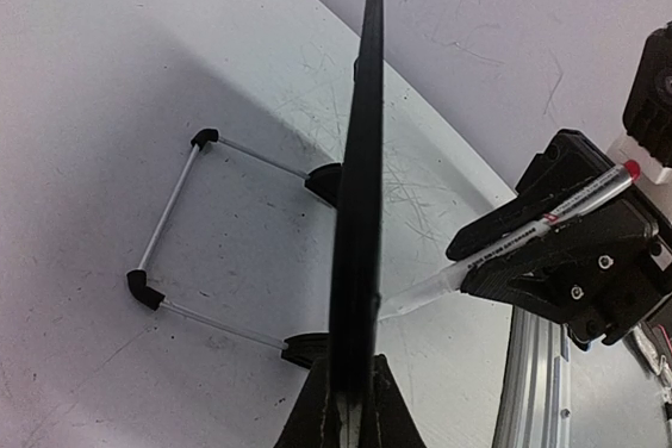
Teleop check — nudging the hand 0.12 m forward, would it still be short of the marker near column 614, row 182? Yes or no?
No.
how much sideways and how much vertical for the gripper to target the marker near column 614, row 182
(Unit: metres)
Lining up the fingers on the marker near column 614, row 182 means moving them 0.108 m to the right and 0.017 m up.
